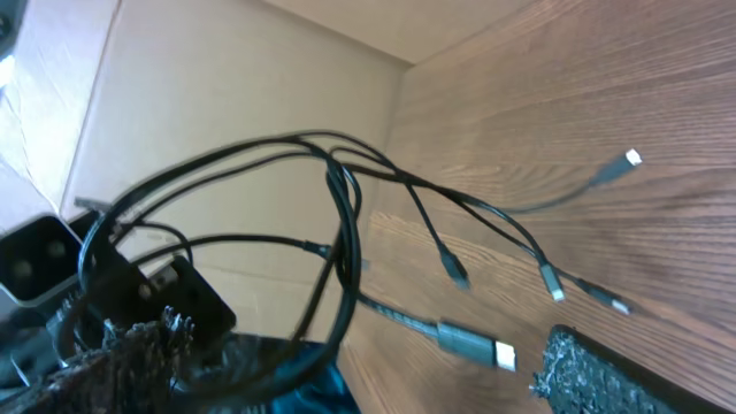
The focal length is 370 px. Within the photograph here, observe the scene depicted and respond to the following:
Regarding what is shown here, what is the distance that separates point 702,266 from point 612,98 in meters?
0.196

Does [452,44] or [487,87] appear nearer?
[487,87]

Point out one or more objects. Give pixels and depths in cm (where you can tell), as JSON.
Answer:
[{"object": "strands", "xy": [344, 219]}, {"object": "cardboard wall", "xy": [231, 69], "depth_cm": 88.2}, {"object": "USB plug", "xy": [472, 342]}]

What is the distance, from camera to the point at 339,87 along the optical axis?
960 mm

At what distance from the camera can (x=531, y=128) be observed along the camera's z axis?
1.672 feet

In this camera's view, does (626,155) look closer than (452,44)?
Yes

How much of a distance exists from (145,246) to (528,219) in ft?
2.681

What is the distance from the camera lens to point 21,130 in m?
0.766

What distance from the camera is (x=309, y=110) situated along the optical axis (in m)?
0.944

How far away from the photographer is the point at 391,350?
73.7 cm

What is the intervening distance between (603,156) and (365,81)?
0.687m

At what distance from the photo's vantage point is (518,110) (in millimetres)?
542

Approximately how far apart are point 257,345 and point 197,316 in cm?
80.9

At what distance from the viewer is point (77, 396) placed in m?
0.061

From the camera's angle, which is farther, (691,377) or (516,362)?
(516,362)

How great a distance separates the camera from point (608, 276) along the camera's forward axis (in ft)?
1.203

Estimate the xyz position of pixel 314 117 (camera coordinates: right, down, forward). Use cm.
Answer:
(-12.8, -22.1, 94.9)

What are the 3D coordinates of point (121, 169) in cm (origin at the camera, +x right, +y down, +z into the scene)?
(-54.7, -7.9, 83.2)
